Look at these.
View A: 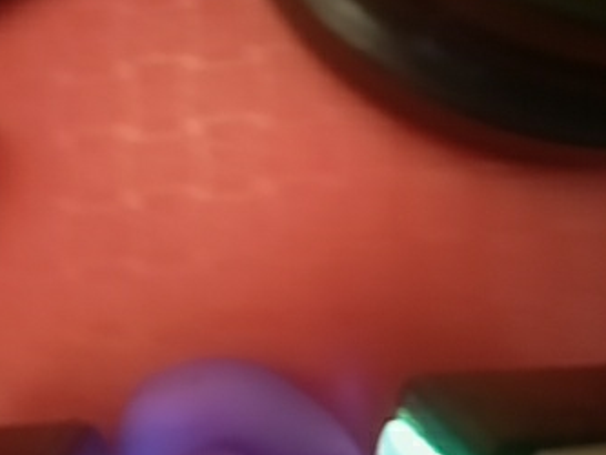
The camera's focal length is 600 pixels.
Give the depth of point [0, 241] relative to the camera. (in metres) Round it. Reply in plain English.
Point [0, 241] appears at a camera distance of 0.07 m.
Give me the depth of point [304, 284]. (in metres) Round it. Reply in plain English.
Along the camera's viewing axis, point [304, 284] is 0.07 m out.
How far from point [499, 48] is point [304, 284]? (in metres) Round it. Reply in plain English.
The distance separating point [304, 284] and point [499, 48] is roughly 0.03 m.
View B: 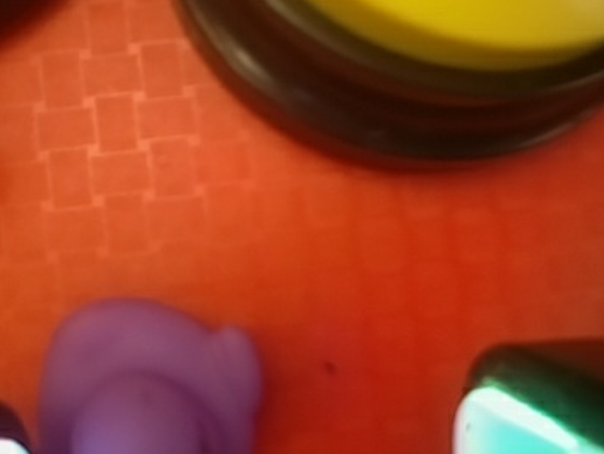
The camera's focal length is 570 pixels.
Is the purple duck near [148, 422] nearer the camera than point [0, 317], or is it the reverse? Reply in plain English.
Of the purple duck near [148, 422] and point [0, 317], the shallower in depth is the purple duck near [148, 422].
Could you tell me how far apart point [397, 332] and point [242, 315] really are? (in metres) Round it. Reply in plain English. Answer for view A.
Taking depth into account, point [397, 332] and point [242, 315] are 0.02 m apart.
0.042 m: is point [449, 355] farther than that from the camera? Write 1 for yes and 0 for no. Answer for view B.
1
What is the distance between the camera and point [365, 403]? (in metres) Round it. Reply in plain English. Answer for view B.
Point [365, 403] is at a depth of 0.09 m.
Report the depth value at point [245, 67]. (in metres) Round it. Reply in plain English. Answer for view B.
The range from the camera to point [245, 67] is 0.08 m.
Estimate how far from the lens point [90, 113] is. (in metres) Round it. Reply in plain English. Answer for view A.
The estimated depth of point [90, 113] from the camera is 0.07 m.
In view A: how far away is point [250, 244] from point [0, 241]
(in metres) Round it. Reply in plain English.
The straight-line distance between point [0, 241] and point [250, 244] is 0.03 m.
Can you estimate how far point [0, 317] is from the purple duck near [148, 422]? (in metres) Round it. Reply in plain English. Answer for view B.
The real-world distance between the purple duck near [148, 422] and point [0, 317] is approximately 0.04 m.
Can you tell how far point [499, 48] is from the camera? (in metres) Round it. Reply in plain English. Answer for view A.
Point [499, 48] is at a depth of 0.06 m.
